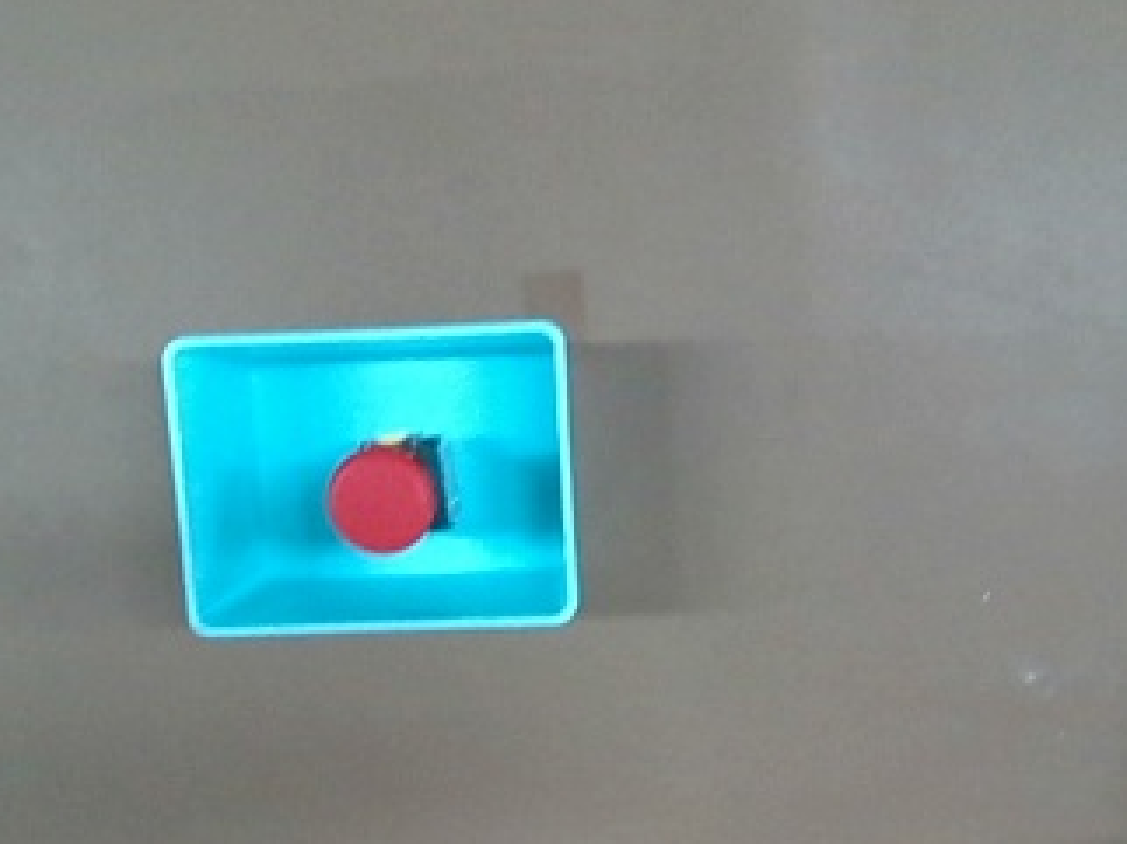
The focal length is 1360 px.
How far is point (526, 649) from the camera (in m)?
0.571
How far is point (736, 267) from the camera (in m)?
0.539
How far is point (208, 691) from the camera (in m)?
0.578
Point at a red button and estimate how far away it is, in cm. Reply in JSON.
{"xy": [379, 499], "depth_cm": 48.1}
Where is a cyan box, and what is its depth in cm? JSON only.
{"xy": [218, 583], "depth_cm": 51.4}
